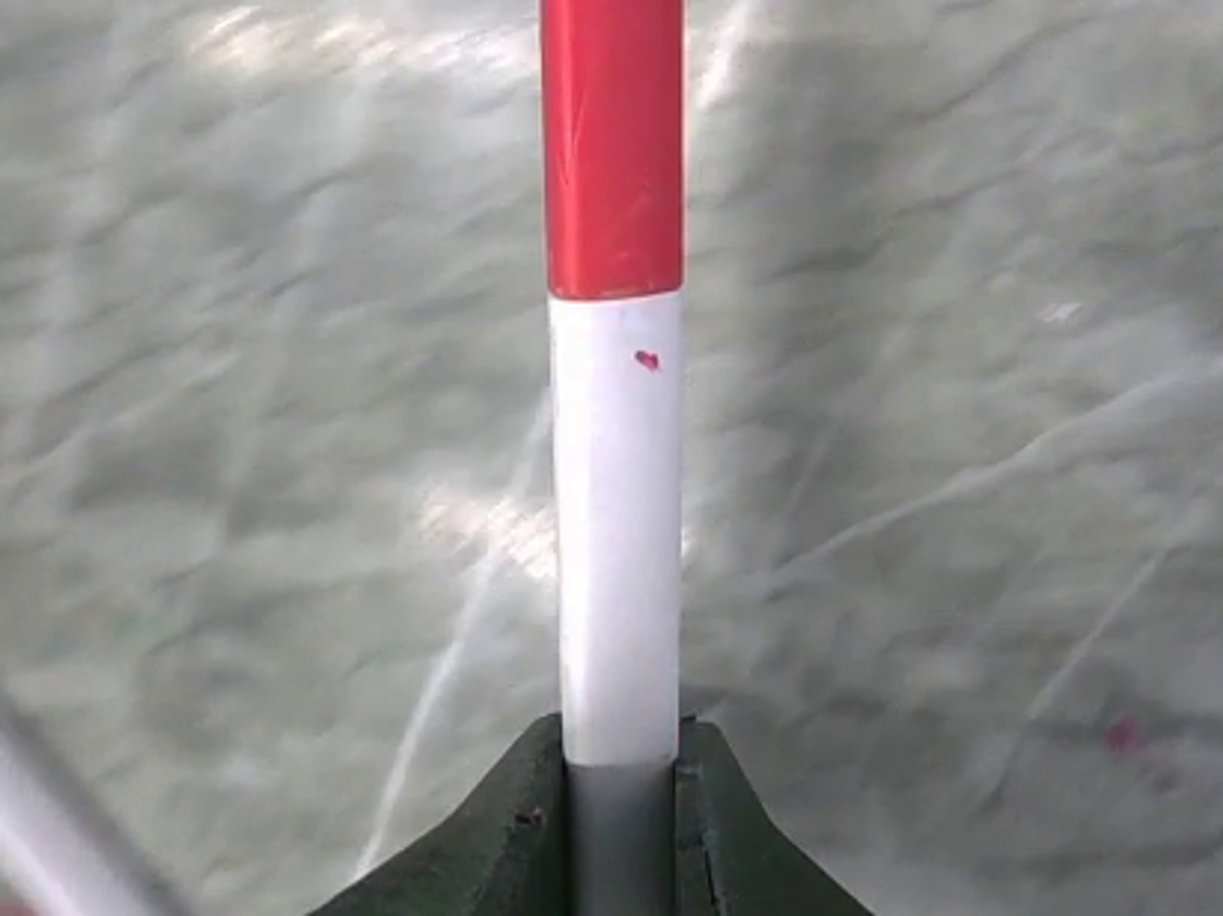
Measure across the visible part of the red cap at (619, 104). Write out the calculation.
Physical size: about 1.2 cm
Opposite edges: (543, 104), (682, 104)
Size in pixels = 682 - 543 = 139 px
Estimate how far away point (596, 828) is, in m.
0.129
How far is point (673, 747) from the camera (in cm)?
12.9
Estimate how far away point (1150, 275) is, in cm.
13.3
